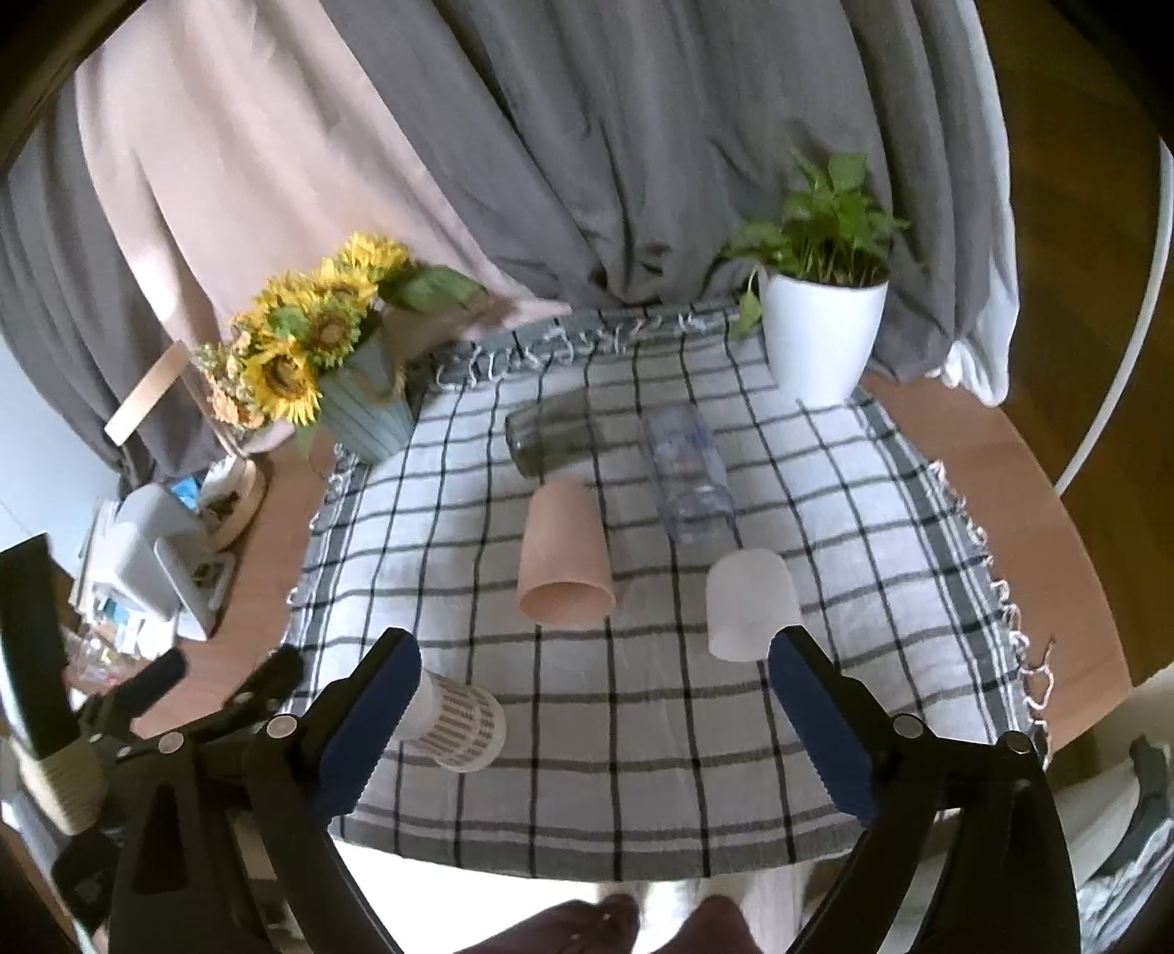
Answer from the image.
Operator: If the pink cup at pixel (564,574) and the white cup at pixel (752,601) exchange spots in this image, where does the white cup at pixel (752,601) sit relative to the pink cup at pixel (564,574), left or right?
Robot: left
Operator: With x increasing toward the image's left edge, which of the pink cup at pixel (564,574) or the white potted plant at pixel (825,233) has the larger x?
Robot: the pink cup
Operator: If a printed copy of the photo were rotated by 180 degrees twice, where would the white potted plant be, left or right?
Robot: right
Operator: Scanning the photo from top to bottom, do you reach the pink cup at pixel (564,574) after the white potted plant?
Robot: yes
